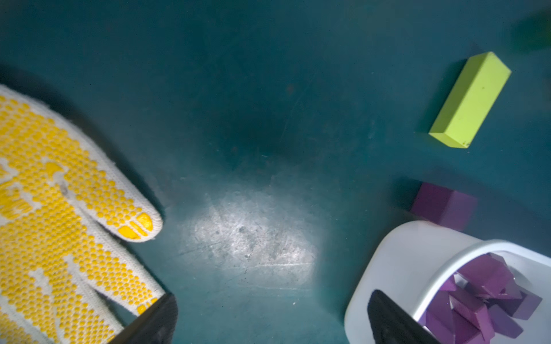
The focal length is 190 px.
Question: Suppose the picture is rotated 270 degrees counterclockwise. Is the lime green oblong block at pixel (471, 101) then in the bottom or top half?
Answer: Bottom.

Question: Which direction, left or right, would the yellow-dotted knit work glove need to go to end up on the other side of the lime green oblong block at pixel (471, 101) as seen by the camera?
Answer: Right.

